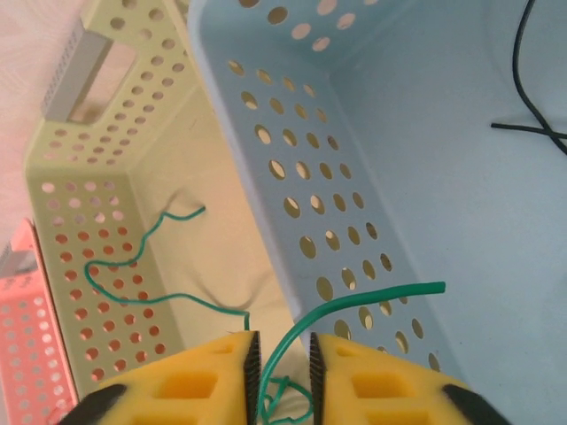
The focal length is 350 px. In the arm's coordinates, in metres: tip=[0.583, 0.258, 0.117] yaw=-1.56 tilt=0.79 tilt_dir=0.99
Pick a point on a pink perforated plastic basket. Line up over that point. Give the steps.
Pink perforated plastic basket: at (40, 396)
Spot straight below the gripper: (337, 322)
Error right in the image: about -0.381 m
Error up in the image: about -0.173 m
Image right, in the arm's axes = (cos(yaw), sin(yaw)) = (cos(-1.56), sin(-1.56)) = (0.011, -1.000)
Image up, in the arm's axes = (-sin(yaw), cos(yaw)) = (1.000, 0.011)
Move = error right * image right + error up * image up = -0.381 * (0.011, -1.000) + (-0.173) * (1.000, 0.011) = (-0.177, 0.379) m
Target = tip + move = (0.583, 0.258) + (-0.177, 0.379) = (0.406, 0.637) m
Length of the move = sqrt((-0.177)^2 + 0.379^2) = 0.418 m
Lined up before moving (within 0.02 m)? 0.418 >= 0.02, so no
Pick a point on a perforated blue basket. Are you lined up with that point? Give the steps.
Perforated blue basket: at (357, 106)
Spot straight below the gripper: (337, 322)
Error right in the image: about -0.026 m, ignoring height (the point only appears right of the landing spot because of the viewpoint)
Error up in the image: about 0.085 m
Image right, in the arm's axes = (cos(yaw), sin(yaw)) = (cos(-1.56), sin(-1.56)) = (0.011, -1.000)
Image up, in the arm's axes = (-sin(yaw), cos(yaw)) = (1.000, 0.011)
Move = error right * image right + error up * image up = -0.026 * (0.011, -1.000) + 0.085 * (1.000, 0.011) = (0.085, 0.027) m
Target = tip + move = (0.583, 0.258) + (0.085, 0.027) = (0.668, 0.285) m
Length of the move = sqrt(0.085^2 + 0.027^2) = 0.089 m
Lined up (within 0.02 m)? 0.089 >= 0.02, so no
